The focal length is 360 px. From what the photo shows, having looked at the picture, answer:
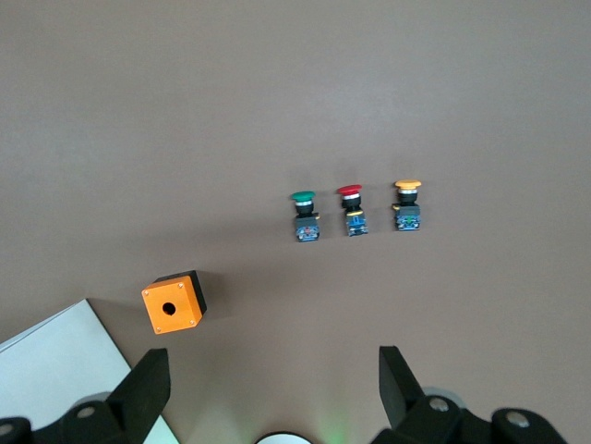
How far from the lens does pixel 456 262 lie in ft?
1.987

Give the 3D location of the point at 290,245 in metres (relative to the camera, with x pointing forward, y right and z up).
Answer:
(0.610, -0.012, -0.038)

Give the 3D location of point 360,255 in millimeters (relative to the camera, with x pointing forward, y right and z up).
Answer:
(610, 107, -55)

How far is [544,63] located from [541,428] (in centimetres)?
62.1

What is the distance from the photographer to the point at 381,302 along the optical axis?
24.55 inches

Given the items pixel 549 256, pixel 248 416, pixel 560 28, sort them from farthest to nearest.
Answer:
1. pixel 248 416
2. pixel 549 256
3. pixel 560 28

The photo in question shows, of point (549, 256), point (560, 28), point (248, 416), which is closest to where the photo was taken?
point (560, 28)

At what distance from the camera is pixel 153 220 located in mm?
612

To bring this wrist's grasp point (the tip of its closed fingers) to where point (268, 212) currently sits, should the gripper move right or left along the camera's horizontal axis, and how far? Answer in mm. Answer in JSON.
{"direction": "left", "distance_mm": 38}

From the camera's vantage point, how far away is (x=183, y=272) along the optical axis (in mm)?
627

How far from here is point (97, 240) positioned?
2.040 ft

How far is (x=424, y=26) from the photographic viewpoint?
0.535 metres

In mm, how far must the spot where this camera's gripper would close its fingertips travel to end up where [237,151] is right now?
464

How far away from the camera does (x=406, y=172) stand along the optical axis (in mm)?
581

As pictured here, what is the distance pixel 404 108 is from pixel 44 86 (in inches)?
22.91

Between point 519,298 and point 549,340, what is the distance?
0.330 ft

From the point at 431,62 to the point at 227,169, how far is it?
362 mm

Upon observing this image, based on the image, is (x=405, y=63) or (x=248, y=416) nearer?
(x=405, y=63)

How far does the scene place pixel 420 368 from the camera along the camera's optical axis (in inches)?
25.39

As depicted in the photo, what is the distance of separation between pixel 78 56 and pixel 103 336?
0.473 m

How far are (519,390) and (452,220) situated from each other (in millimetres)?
348

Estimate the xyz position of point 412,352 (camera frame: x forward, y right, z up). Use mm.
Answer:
(640, 206, -233)

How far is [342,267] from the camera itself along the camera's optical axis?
615 millimetres

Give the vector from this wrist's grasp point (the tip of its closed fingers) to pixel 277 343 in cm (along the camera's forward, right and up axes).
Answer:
(48.2, -2.6, -15.7)

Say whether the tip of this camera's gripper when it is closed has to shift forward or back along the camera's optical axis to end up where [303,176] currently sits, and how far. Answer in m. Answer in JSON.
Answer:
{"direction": "forward", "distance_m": 0.424}

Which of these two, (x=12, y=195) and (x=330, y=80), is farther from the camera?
(x=12, y=195)

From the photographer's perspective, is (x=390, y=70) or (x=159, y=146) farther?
(x=159, y=146)
